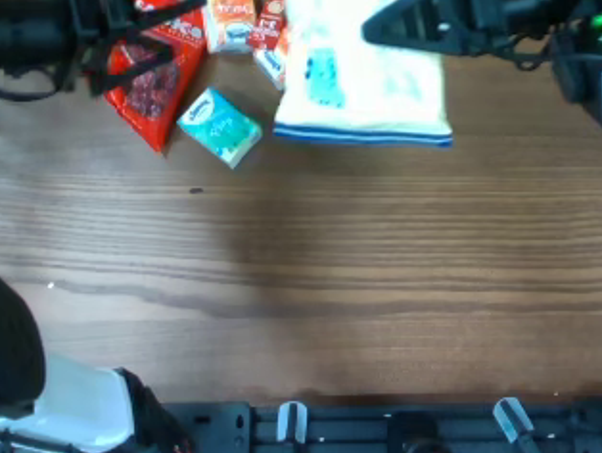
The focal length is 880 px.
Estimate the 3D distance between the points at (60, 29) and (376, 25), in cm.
23.4
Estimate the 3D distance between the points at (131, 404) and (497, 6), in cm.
41.8
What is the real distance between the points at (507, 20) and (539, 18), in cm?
4.3
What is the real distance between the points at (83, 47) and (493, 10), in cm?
30.2
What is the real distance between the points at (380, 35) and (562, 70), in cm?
14.2
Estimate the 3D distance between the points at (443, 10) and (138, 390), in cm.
39.6
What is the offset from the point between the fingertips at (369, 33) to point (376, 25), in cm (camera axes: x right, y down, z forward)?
0.6, -0.5, -0.7
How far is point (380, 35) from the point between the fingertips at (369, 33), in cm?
1.1
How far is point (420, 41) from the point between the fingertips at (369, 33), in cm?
4.1
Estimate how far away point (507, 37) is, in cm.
63.7
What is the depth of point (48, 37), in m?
0.640
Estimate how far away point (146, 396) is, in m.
0.708
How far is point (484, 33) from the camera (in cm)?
64.1
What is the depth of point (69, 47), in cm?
65.0
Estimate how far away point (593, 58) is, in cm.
64.0
